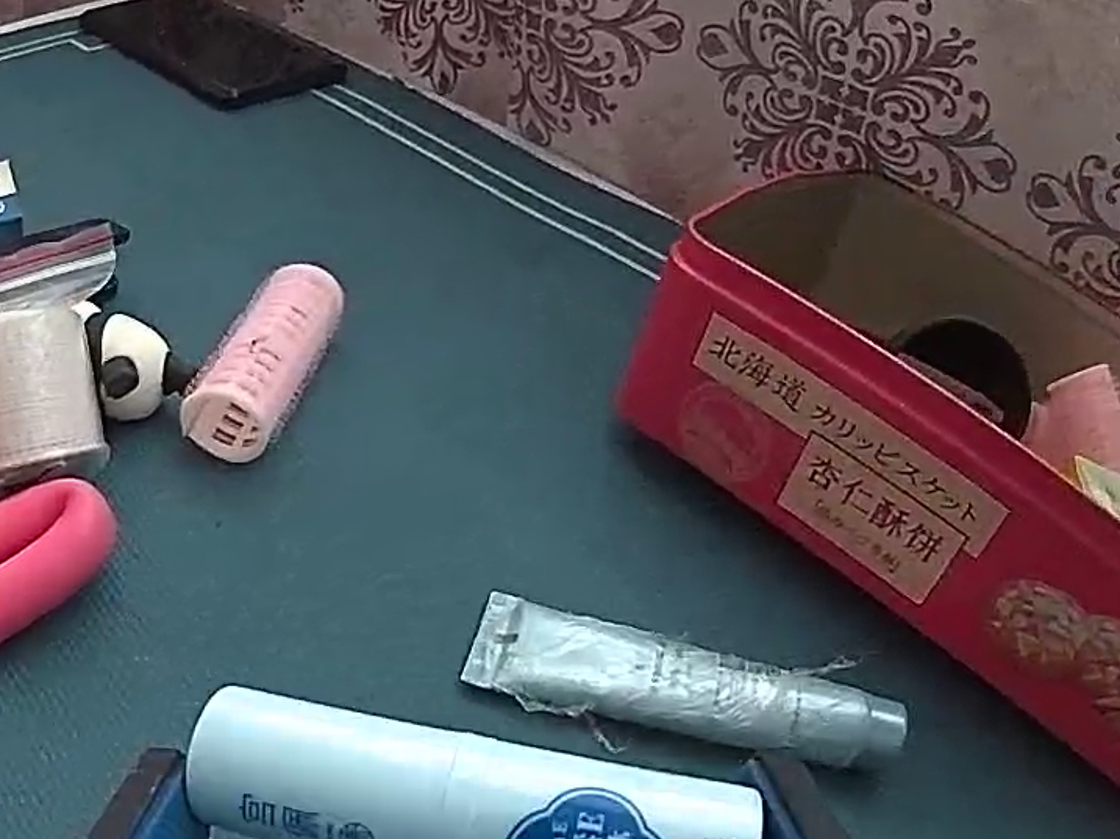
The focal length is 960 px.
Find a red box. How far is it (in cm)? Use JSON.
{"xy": [923, 489], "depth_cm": 22.2}
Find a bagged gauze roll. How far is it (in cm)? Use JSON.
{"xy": [27, 396], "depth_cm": 21.9}
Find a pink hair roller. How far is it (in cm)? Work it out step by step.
Location: (267, 366)
Endpoints: (227, 334), (304, 390)
Apparent size = √((304 - 227)² + (390 - 334)²) = 95 px
True size ≈ 2.7 cm
Depth = focal length · true size / apparent size = 960 · 2.7 / 95 = 27.3 cm
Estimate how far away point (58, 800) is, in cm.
18.5
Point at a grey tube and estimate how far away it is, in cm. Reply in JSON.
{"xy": [674, 688], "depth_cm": 21.7}
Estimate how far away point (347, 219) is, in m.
0.36
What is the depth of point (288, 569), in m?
0.24
